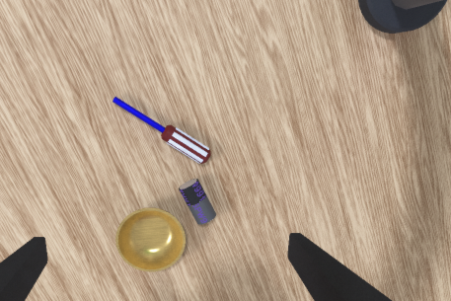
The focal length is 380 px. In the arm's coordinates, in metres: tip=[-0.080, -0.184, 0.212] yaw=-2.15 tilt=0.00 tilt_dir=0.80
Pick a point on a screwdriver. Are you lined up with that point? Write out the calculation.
Screwdriver: at (172, 135)
Where the gripper would land: (168, 141)
Gap right in the picture ≈ 0.004 m
Gap up in the picture ≈ 0.006 m
Picture right, in the arm's axes = (cos(yaw), sin(yaw)) = (cos(-2.15), sin(-2.15)) = (-0.547, -0.837)
Picture up, in the arm's axes = (-sin(yaw), cos(yaw)) = (0.837, -0.547)
Move = gap right · picture right + gap up · picture up = 0.004 · (-0.547, -0.837) + 0.006 · (0.837, -0.547) = (0.003, -0.007) m
Target = tip + move = (-0.080, -0.184) + (0.003, -0.007) = (-0.077, -0.191) m
Length of the move = √(0.003² + (-0.007)²) = 0.008 m
Lined up (within 0.02 m)? 0.008 < 0.02, so yes
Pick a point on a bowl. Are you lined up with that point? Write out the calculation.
Bowl: at (150, 239)
Where the gripper would land: (168, 141)
Gap right in the picture ≈ -0.024 m
Gap up in the picture ≈ -0.127 m
Picture right, in the arm's axes = (cos(yaw), sin(yaw)) = (cos(-2.15), sin(-2.15)) = (-0.547, -0.837)
Picture up, in the arm's axes = (-sin(yaw), cos(yaw)) = (0.837, -0.547)
Move = gap right · picture right + gap up · picture up = -0.024 · (-0.547, -0.837) + (-0.127) · (0.837, -0.547) = (-0.093, 0.090) m
Target = tip + move = (-0.080, -0.184) + (-0.093, 0.090) = (-0.173, -0.094) m
Length of the move = √((-0.093)² + 0.090²) = 0.129 m
Lined up (within 0.02 m)? 0.129 ≥ 0.02, so no
